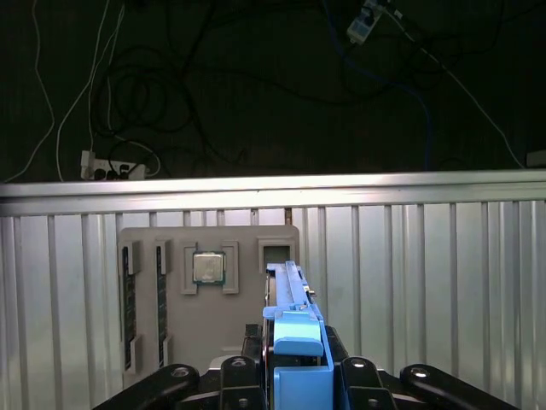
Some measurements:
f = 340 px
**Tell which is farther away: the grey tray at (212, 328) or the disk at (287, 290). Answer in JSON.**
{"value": "grey tray"}

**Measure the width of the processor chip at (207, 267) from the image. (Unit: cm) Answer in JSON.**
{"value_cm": 3.5}

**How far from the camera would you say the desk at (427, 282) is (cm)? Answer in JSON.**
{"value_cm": 40.9}

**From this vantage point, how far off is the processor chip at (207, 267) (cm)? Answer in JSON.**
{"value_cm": 37.9}

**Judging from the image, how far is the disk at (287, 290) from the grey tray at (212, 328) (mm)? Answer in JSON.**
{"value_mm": 243}

